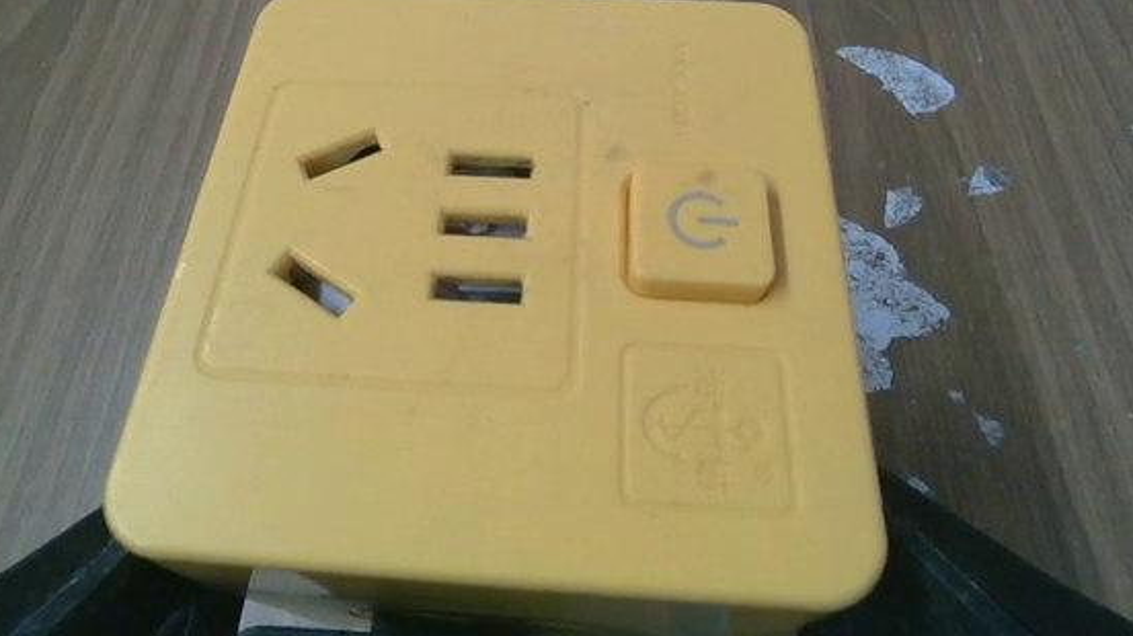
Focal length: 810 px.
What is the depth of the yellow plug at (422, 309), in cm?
6.9
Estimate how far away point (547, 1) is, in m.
0.086
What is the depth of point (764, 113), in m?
0.077
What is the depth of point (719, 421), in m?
0.062
